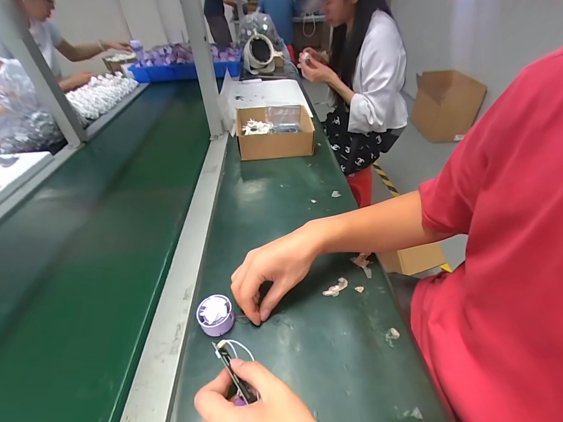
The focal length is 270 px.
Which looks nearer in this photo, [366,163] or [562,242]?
[562,242]

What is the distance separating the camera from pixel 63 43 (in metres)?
1.210

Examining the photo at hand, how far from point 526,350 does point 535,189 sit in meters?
0.150

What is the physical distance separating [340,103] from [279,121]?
0.373 m

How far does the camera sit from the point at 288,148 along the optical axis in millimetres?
693

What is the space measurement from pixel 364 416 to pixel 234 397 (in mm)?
140

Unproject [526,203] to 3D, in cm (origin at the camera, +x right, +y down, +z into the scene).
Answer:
(22.6, -0.7, 24.6)

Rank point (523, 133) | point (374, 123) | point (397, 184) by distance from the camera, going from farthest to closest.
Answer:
point (397, 184), point (374, 123), point (523, 133)

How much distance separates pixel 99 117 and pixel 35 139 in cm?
22.9

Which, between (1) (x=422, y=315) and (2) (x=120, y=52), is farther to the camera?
(2) (x=120, y=52)

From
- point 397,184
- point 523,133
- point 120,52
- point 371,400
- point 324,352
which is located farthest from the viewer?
point 397,184

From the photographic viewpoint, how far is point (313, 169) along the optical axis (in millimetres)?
651

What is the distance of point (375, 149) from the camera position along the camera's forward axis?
3.621ft

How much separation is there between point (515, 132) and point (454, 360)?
0.287 metres

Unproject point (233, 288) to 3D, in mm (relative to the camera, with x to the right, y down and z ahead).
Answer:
(-67, 107, 369)

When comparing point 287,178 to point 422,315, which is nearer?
point 422,315

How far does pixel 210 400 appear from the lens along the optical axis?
0.788ft

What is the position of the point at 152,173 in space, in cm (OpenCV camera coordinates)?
(-37.9, -10.9, 78.1)

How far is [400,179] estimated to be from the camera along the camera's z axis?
2.042 metres

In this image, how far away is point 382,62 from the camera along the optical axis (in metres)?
0.858

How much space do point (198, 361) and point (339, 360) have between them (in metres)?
0.174

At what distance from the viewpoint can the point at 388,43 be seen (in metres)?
0.847

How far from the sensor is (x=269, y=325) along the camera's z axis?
0.367 metres
